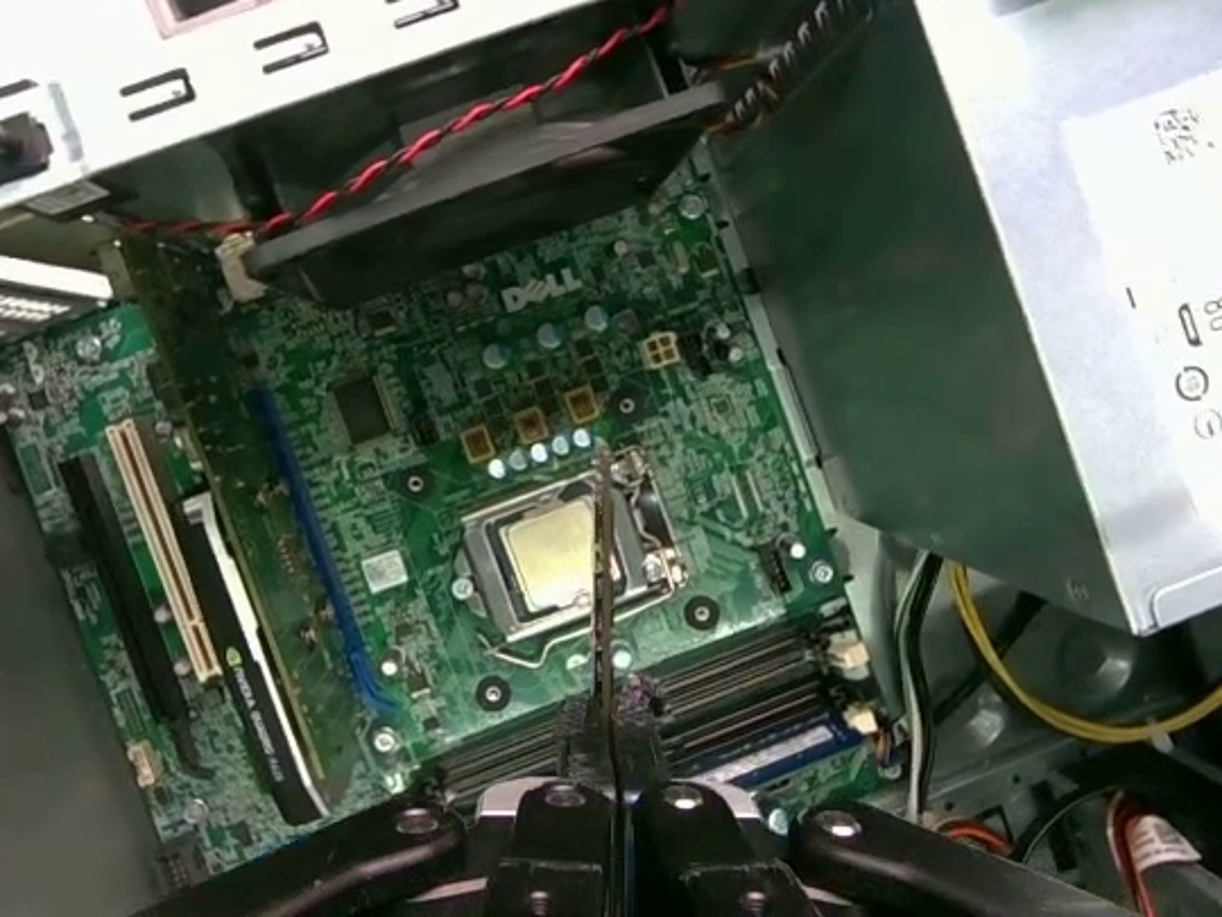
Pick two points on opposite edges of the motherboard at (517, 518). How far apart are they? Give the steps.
Actual span ≈ 24.8 cm
Endpoints: (65, 579), (807, 480)
Span in pixels = √((807 − 65)² + (579 − 480)²) = 749 px
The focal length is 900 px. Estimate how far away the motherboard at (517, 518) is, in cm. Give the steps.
Distance = focal length × actual span ÷ span in pixels = 900 × 24.8 ÷ 749 = 29.8 cm
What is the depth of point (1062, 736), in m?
0.315
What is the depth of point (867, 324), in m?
0.234
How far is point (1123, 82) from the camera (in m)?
0.164
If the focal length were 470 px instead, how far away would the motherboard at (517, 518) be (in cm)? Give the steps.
Distance = focal length × actual span ÷ span in pixels = 470 × 24.8 ÷ 749 = 15.6 cm
